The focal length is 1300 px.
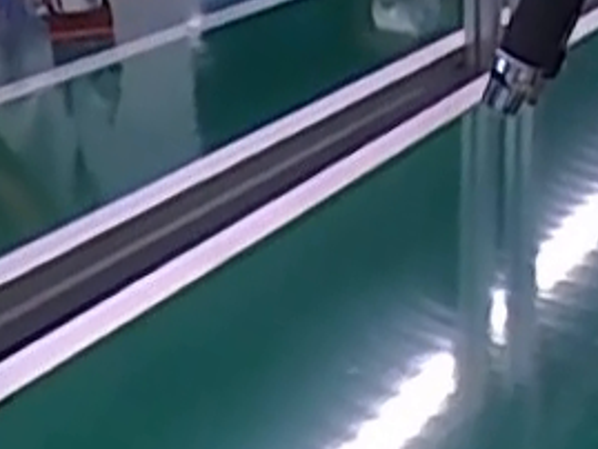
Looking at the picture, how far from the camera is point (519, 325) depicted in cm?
232.9

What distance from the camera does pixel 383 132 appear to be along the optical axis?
1.530 meters

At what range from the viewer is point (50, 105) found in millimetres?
2063

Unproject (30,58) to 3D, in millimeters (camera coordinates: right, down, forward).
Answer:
(-485, -298, 2345)

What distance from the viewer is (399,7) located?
7.499ft

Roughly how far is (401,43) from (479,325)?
1.691 ft

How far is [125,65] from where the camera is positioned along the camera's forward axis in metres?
2.040

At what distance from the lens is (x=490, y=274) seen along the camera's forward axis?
2.116m

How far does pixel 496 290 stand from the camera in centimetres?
217.3

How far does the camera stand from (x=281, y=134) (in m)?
1.514

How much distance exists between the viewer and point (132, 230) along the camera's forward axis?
130.2 centimetres

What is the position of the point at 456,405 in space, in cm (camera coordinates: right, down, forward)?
(29.1, 33.5, 240.4)

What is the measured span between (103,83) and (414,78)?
2.002 ft

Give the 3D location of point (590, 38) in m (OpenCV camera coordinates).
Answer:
(0.395, -0.251, 1.825)
